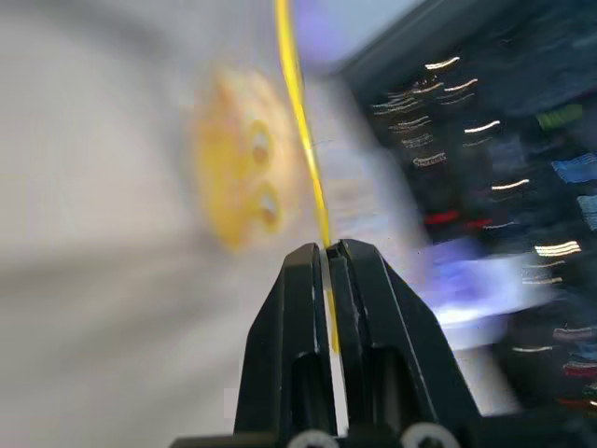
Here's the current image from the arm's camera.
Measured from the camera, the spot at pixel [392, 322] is 6.6 centimetres away.
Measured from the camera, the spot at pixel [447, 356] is 6.2 centimetres away.
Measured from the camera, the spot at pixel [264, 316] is 7.2 centimetres away.
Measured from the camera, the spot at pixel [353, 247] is 8.7 centimetres away.
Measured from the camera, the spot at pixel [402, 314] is 6.8 centimetres away.
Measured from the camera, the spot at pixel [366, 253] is 8.4 centimetres away.
